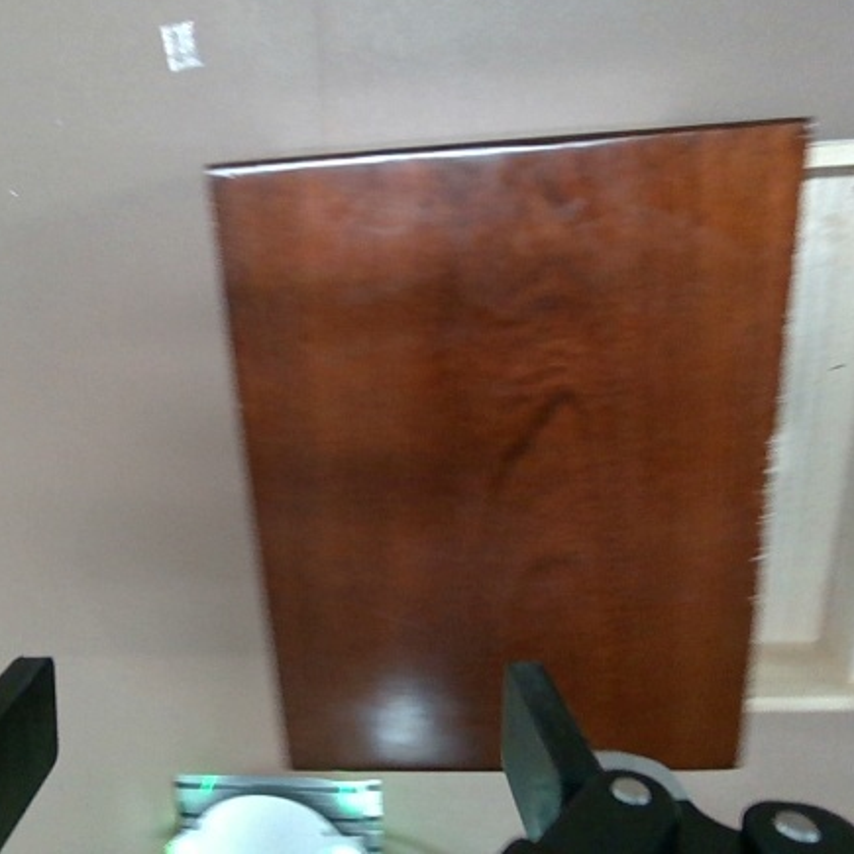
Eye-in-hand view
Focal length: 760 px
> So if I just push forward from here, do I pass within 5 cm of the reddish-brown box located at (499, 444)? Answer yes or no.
no
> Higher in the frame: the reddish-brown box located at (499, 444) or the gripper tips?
the reddish-brown box located at (499, 444)
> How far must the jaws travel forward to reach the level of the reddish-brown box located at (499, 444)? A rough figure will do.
0.20 m
